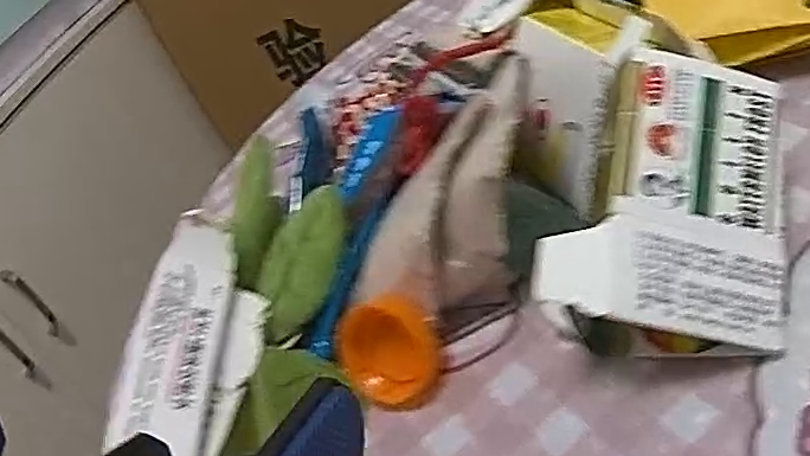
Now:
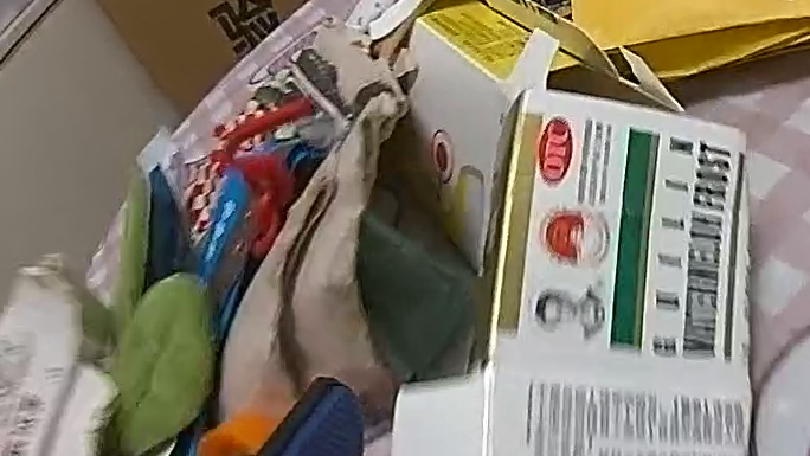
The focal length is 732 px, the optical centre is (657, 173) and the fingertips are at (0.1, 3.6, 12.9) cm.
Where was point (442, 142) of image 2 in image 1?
[542, 108]
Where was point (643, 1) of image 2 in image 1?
[700, 9]
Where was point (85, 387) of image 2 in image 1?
[245, 298]
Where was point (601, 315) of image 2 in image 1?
[686, 192]
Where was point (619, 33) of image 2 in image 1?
[681, 32]
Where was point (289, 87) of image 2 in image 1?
[410, 65]
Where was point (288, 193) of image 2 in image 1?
[439, 122]
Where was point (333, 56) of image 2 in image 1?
[445, 45]
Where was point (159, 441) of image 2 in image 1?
[288, 332]
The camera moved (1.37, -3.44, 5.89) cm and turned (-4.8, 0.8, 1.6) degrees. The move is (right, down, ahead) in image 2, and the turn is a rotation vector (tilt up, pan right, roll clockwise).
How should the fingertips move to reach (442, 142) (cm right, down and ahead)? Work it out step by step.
Same point in image 1: (542, 108)
Lens distortion: small
Corrected for the turn = (542, 108) rotated by (4.8, -0.8, -1.6) degrees = (528, 49)
Parallax in y = 49 - 142 = -93 px
Pixels from centre = 49 - 173 = -124 px
Depth = (focal length * move down - pixels from centre * move ahead) / parallax = (732 * (-3.44) - (-124) * 5.89) / (-93) = (-2518.08 - (-730.36)) / (-93) = -1787.72 / (-93) = 19.2 cm
Right of the camera: about -5.8 cm
Down from the camera: about -0.8 cm
Offset = (right, down, depth) - fingertips = (-5.8, -0.8, 19.2) - (0.1, 3.6, 12.9) = (-5.9, -4.4, 6.3) cm
Between the fingers? no
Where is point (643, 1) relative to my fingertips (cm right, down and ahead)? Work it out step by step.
Same point in image 1: (700, 9)
Lens distortion: small
Corrected for the turn = (700, 9) rotated by (4.8, -0.8, -1.6) degrees = (685, -58)
Parallax in y = -58 - 1 = -59 px
Pixels from centre = -58 - 173 = -231 px
Depth = (focal length * move down - pixels from centre * move ahead) / parallax = (732 * (-3.44) - (-231) * 5.89) / (-59) = (-2518.08 - (-1360.59)) / (-59) = -1157.49 / (-59) = 19.6 cm
Right of the camera = (x - centre x) * depth / focal length = (643 - 657) * 19.6 / 732 = -0.4 cm
Down from the camera = (y - centre y) * depth / focal length = (1 - 173) * 19.6 / 732 = -4.6 cm
Offset = (right, down, depth) - fingertips = (-0.4, -4.6, 19.6) - (0.1, 3.6, 12.9) = (-0.5, -8.2, 6.7) cm
Between the fingers? no
